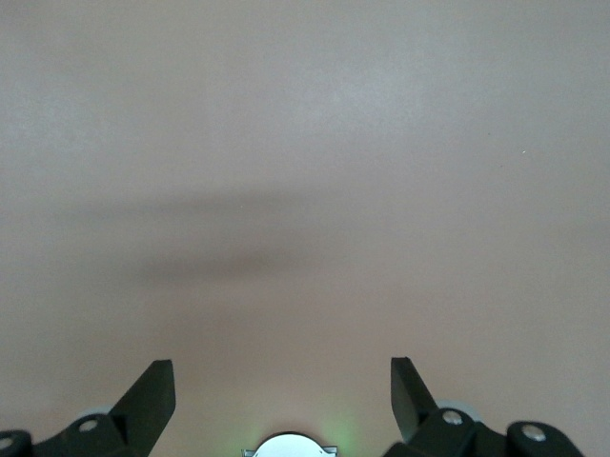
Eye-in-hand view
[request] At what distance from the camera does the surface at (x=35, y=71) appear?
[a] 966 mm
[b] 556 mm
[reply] b
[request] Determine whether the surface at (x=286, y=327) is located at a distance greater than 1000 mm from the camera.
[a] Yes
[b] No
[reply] b
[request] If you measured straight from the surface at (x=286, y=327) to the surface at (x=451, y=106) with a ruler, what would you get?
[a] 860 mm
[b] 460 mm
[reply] b
